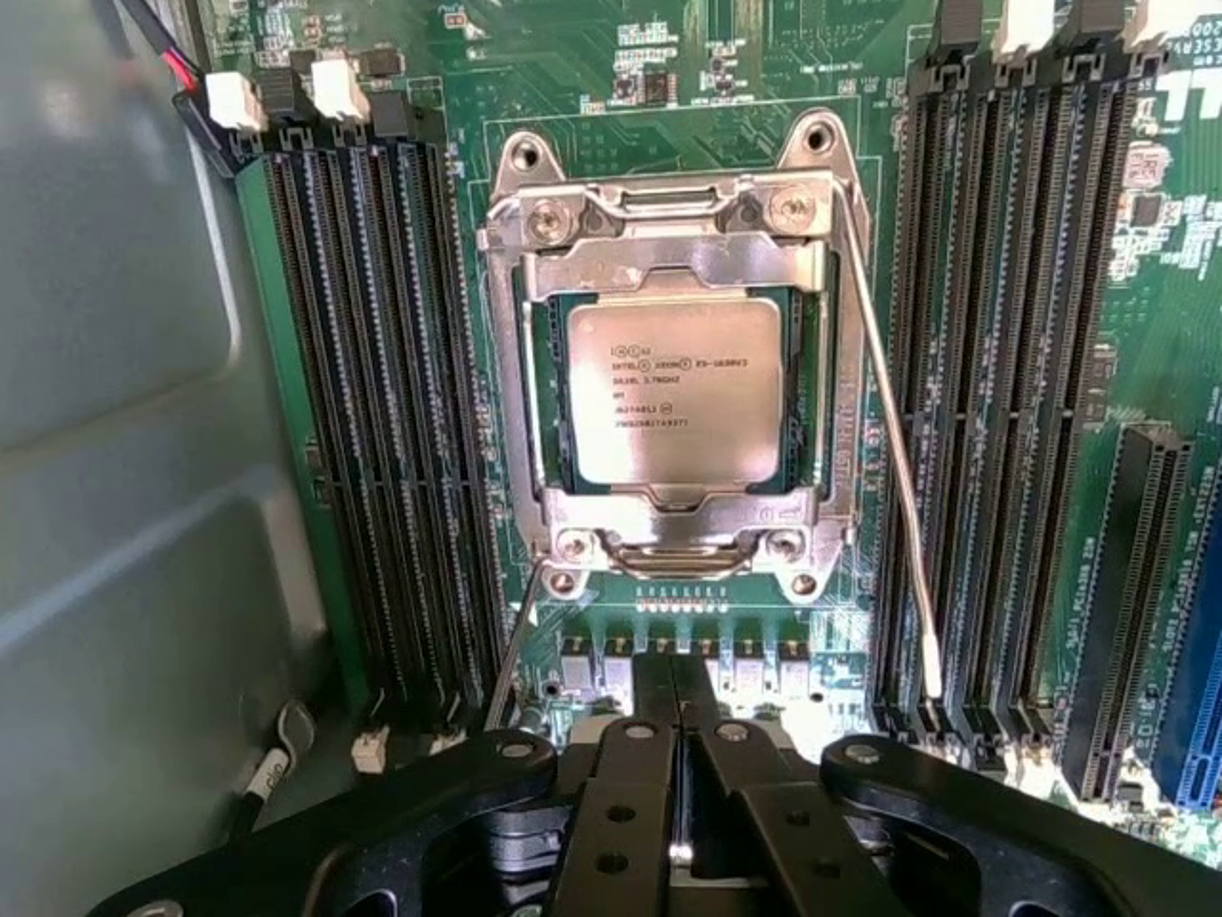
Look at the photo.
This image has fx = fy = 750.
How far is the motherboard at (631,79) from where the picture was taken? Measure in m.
0.143 m
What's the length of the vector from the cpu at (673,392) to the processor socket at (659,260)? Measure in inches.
1.0 in
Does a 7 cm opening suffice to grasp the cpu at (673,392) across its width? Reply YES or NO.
YES
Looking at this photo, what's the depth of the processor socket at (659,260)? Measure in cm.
14.7 cm
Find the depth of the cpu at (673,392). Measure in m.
0.155 m
